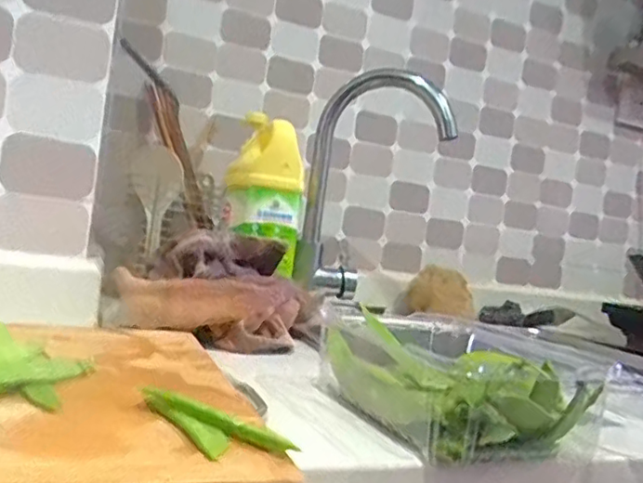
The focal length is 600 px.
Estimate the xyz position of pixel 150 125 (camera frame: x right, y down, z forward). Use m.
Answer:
(-0.228, -0.155, 0.808)

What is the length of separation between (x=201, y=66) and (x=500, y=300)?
0.612 m

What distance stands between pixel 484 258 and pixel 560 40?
387 mm

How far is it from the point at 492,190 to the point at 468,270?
0.141m

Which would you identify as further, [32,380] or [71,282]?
[71,282]

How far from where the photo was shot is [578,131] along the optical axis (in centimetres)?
106.6

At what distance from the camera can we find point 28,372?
286 mm

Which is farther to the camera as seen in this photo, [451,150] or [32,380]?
[451,150]

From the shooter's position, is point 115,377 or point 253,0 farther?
point 253,0

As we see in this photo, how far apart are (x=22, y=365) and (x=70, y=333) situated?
0.433 ft

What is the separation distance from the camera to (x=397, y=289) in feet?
3.164

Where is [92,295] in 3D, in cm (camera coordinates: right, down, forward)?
(-19.4, 4.6, 51.3)

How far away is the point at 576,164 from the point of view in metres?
1.079

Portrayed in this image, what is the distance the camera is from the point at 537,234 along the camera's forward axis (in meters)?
1.069

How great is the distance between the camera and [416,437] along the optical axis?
31.9 centimetres

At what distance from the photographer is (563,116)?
1042mm

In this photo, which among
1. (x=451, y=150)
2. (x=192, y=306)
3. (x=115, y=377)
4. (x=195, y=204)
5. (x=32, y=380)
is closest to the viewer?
(x=32, y=380)

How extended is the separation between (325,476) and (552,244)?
90.5cm

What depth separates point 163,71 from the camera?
822 mm

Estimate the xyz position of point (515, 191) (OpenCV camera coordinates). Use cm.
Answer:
(33.2, -8.5, 103.7)

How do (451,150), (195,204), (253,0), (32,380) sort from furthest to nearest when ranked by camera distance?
(451,150), (253,0), (195,204), (32,380)

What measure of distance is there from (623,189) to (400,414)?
3.159 ft

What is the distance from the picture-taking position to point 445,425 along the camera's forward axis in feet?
1.003
